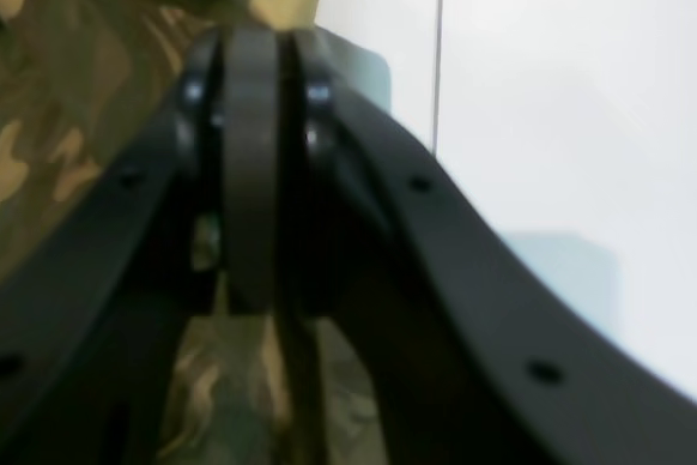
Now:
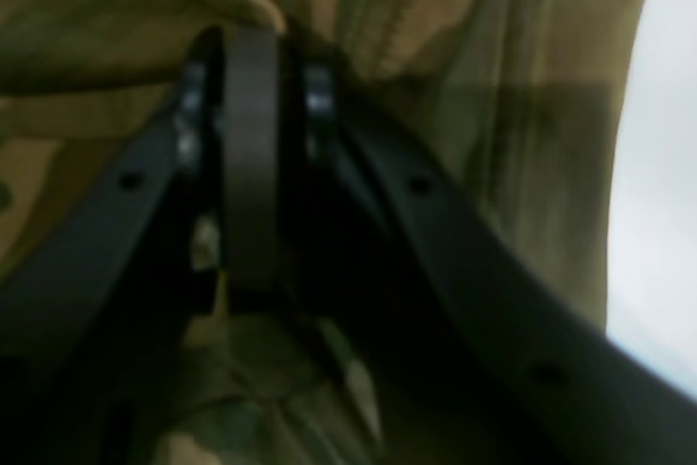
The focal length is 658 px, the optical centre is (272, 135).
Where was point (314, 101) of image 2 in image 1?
on the gripper
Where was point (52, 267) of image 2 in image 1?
on the gripper
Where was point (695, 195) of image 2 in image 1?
out of view
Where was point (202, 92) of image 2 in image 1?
on the gripper
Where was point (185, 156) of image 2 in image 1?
on the gripper
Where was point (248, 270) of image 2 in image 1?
on the gripper
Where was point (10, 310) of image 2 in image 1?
on the gripper
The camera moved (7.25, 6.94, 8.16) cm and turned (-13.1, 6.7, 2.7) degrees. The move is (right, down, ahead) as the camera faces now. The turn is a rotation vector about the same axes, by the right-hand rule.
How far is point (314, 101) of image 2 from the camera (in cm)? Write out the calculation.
Match in image 1: it moves with the camera, so can't triangulate
Depth ~ 9.5 cm
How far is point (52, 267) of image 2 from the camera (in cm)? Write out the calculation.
Match in image 1: it moves with the camera, so can't triangulate
Depth ~ 6.9 cm
